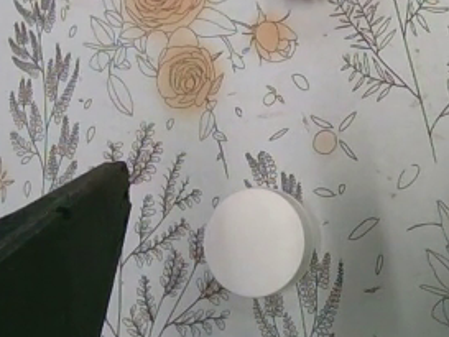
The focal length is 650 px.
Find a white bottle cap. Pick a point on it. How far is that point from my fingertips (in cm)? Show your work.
Where the fingertips would meet: at (302, 179), depth ≈ 14.9 cm
White bottle cap: at (262, 235), depth ≈ 23.0 cm
Ahead = object depth − fingertip depth = 23.0 − 14.9 = 8.1 cm
Right of the fingertips ≈ -1.5 cm
Down from the fingertips ≈ 3.1 cm
Distance = √(ahead² + right² + down²) = √(8.1² + (-1.5)² + 3.1²) = 8.8 cm
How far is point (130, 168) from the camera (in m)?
0.262
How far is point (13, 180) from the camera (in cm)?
27.6
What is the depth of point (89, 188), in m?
0.125
